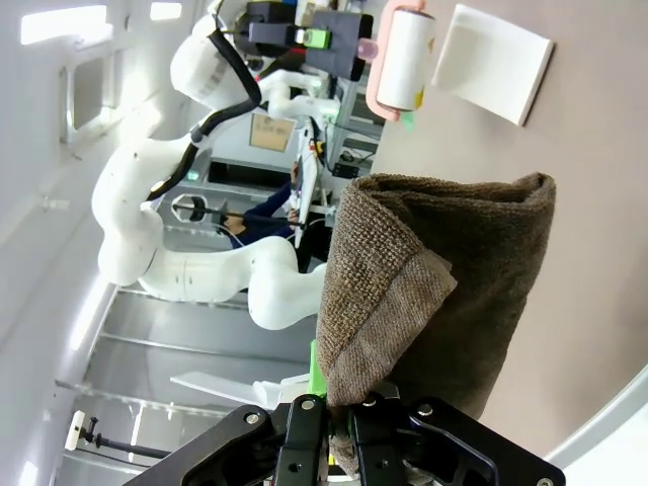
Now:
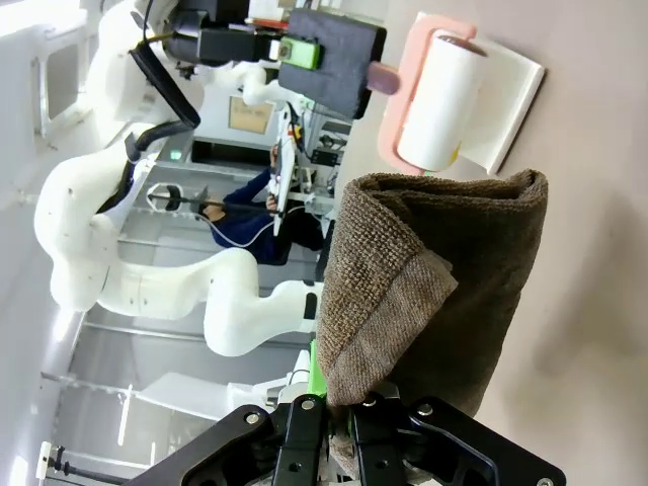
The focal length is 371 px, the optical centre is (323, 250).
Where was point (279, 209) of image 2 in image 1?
[301, 221]
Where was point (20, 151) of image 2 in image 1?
[46, 157]
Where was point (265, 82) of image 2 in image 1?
[290, 97]
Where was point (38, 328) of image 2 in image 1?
[55, 335]
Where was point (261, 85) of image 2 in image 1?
[286, 100]
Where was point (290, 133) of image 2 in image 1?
[312, 148]
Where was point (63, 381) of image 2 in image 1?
[78, 389]
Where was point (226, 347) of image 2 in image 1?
[269, 320]
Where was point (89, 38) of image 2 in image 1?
[114, 53]
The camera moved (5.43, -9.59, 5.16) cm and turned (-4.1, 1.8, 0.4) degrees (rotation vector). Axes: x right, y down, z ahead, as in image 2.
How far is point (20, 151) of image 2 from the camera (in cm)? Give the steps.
Same point in image 1: (46, 157)
Lens distortion: too large to triangulate
Depth by eye ~ 174.7 cm
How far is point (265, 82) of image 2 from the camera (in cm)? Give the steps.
Same point in image 1: (290, 97)
Lens distortion: too large to triangulate
Depth by eye ~ 190.7 cm
